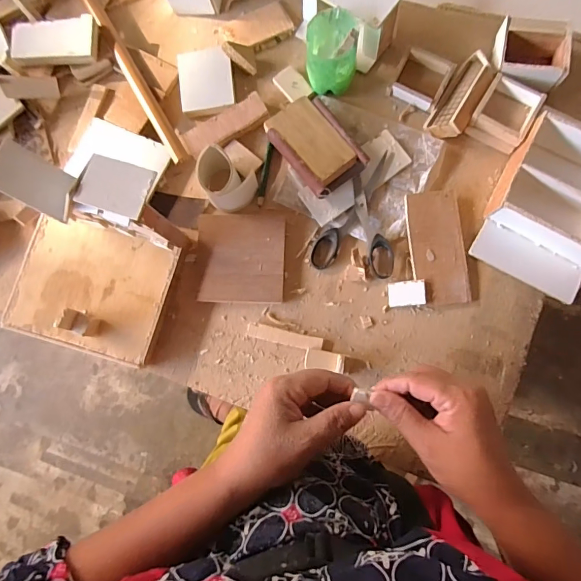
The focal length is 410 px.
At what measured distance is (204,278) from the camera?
466mm

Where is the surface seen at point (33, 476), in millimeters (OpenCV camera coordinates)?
(-818, 592, 1301)

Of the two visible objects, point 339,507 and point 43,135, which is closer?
point 339,507

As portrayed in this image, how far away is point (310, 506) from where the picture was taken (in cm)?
31.1

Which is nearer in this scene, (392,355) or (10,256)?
(392,355)

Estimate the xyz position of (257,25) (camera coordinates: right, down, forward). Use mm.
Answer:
(-42, -337, 520)

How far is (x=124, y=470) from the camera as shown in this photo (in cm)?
126.5

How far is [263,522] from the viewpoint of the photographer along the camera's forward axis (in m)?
0.309

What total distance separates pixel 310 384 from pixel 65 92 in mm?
495

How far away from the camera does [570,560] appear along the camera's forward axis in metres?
0.293

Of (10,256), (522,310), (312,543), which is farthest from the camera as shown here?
(10,256)

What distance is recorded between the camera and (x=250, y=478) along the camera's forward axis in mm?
306

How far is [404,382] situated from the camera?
33.3 cm

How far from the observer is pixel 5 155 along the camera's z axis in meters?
0.358

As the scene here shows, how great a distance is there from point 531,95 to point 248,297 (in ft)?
1.260

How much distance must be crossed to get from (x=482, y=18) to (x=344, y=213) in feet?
1.004

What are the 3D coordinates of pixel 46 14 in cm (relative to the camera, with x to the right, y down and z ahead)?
(-32.2, -36.5, 54.0)

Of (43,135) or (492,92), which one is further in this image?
(43,135)

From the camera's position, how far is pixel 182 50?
1.720 feet

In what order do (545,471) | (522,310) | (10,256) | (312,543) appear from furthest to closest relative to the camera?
(545,471)
(10,256)
(522,310)
(312,543)

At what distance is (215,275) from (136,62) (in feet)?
0.974

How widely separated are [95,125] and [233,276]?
26.1cm

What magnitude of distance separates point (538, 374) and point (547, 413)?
116 mm
